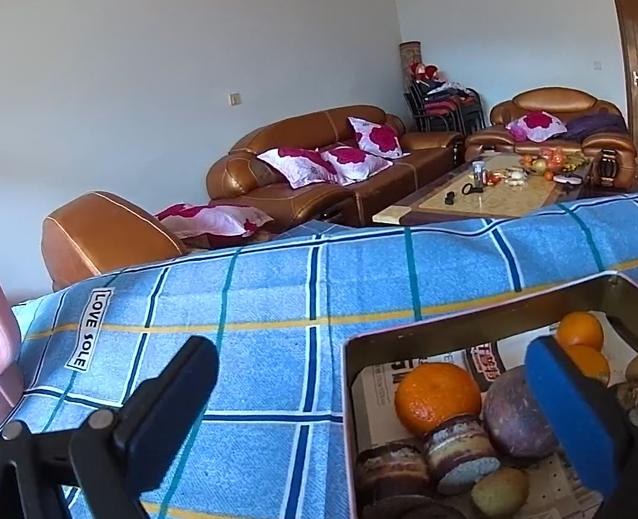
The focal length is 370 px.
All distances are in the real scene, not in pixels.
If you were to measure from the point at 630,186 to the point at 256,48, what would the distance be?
3221 millimetres

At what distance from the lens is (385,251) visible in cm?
29.8

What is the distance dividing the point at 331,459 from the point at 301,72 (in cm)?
321.5

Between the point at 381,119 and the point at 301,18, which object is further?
the point at 381,119

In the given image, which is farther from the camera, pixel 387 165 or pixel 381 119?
pixel 381 119

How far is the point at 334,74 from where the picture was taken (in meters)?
3.179

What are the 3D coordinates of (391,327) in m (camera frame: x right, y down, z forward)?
(0.043, 0.041, 0.218)

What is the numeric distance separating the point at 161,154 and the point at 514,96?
11.523 ft

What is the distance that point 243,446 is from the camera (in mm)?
210

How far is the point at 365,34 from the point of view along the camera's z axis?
11.173 feet

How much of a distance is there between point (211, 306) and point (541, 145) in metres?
2.989

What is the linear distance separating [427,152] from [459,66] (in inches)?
62.48

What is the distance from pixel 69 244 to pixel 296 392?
1.067m

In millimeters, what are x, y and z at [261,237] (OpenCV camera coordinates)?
(-246, -94, 1578)

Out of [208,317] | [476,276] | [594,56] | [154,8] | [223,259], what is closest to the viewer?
[476,276]

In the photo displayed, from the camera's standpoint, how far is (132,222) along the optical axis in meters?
1.031

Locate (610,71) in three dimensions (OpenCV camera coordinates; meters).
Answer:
(2.918, -1.898, 2.529)

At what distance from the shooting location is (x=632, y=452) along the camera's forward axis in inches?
1.85

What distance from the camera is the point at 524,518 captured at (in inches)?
4.78

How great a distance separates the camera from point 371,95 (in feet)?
11.780

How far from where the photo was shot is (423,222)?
4.420 ft

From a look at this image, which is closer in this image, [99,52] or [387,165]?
[99,52]

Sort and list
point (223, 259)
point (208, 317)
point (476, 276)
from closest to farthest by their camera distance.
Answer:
point (476, 276) → point (208, 317) → point (223, 259)
